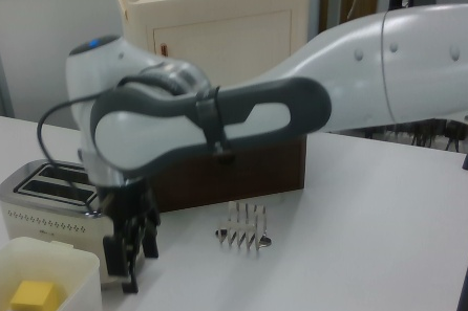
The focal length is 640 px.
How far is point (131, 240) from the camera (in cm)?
86.7
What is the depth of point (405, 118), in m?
0.615
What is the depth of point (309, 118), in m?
0.608
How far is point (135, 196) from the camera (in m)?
0.837
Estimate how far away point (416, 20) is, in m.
0.583
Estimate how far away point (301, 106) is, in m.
0.602
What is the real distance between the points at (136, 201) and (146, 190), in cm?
2.1
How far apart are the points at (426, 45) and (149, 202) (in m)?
0.408
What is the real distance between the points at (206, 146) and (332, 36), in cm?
16.2
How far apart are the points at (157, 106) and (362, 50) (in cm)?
20.3
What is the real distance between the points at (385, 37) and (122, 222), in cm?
40.9
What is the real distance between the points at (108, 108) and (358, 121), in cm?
25.1
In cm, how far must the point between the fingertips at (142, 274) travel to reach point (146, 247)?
4.8
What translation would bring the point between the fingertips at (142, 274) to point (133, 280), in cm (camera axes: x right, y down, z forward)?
-1.0, 0.0, -5.6
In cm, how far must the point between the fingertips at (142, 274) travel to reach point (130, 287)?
5.8
